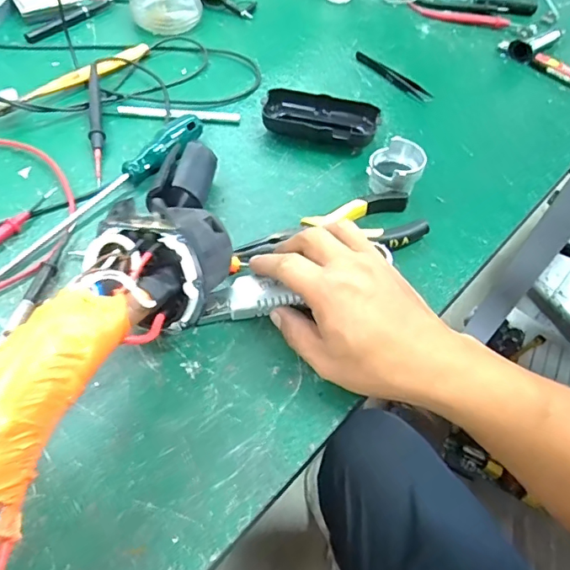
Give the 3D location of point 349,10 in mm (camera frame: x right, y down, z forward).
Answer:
(87, -369, 663)

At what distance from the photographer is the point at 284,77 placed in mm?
544

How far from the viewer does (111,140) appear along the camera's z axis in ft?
1.516

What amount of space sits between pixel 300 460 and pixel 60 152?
34.4 centimetres

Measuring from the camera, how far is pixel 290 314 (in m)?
0.326

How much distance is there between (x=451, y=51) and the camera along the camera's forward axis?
602mm

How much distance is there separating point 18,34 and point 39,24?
2.6cm

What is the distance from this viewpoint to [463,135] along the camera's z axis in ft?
1.622

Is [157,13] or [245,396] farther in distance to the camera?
[157,13]

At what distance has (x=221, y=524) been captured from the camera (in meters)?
0.267

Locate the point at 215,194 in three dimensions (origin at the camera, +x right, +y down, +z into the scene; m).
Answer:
(-0.060, -0.078, 0.423)

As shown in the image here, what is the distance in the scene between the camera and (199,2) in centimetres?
59.6

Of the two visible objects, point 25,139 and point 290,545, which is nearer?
point 25,139

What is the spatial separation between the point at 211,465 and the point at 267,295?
11.5cm

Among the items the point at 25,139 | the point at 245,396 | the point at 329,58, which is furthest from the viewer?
the point at 329,58

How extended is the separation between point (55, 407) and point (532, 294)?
4.806 feet

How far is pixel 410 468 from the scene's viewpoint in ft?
1.700

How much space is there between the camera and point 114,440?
0.957 ft

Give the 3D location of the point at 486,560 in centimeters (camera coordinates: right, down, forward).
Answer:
(19.2, 26.3, 47.1)

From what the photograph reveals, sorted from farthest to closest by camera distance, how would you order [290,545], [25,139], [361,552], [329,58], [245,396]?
[290,545], [329,58], [361,552], [25,139], [245,396]

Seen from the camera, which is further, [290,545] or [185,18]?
[290,545]

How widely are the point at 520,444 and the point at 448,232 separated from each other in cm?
19.0

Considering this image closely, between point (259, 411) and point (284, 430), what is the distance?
0.019m
